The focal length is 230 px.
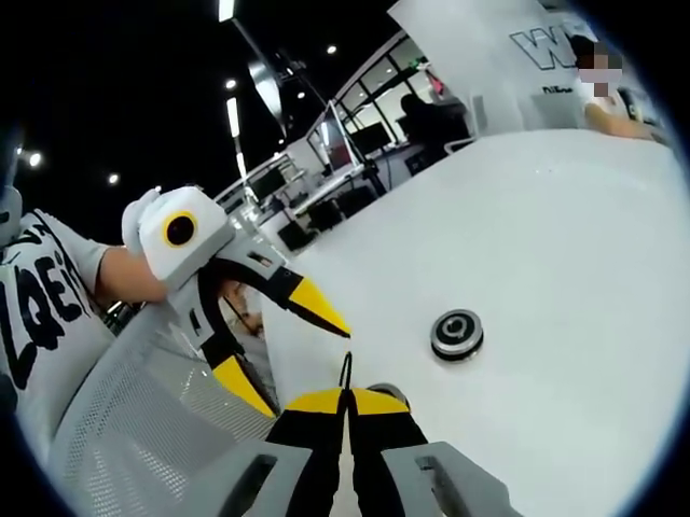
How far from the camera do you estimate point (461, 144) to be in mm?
1319

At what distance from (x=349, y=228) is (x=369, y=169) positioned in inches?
11.86

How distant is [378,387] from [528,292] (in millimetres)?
155

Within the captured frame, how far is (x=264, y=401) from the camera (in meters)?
0.126

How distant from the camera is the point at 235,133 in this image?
2.518 metres

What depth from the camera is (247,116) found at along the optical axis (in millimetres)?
2648

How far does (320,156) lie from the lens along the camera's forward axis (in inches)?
177.48

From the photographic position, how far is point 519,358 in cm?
12.2

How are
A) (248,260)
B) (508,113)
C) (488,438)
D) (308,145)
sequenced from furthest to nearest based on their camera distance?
(308,145) > (508,113) > (248,260) > (488,438)

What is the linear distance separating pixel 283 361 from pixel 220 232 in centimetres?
18.1

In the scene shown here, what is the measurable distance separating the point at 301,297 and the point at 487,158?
2.200 ft

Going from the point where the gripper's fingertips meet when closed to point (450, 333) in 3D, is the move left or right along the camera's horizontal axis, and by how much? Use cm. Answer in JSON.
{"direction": "right", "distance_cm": 7.4}

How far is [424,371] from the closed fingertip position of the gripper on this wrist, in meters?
0.070

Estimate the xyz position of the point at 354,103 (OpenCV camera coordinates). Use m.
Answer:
(0.137, -3.151, 3.329)

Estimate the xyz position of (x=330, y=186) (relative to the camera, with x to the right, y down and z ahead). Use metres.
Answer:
(-0.048, -0.261, 0.638)

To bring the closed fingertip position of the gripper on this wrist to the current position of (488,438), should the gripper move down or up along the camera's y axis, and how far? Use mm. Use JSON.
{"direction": "down", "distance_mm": 38}

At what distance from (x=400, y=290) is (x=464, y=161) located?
1.929 feet

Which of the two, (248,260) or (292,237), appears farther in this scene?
(292,237)

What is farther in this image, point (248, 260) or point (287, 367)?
point (287, 367)

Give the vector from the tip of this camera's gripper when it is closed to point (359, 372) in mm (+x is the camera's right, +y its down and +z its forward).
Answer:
(8, 27, 71)

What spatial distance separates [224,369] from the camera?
128 millimetres

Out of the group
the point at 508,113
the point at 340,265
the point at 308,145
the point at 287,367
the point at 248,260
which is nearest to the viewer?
the point at 248,260

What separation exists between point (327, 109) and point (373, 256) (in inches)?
22.71

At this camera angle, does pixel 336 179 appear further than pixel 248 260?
Yes

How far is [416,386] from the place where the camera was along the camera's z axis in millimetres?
155

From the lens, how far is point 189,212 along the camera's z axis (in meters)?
0.133

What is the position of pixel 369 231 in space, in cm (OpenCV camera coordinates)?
(4.9, -9.7, 49.3)
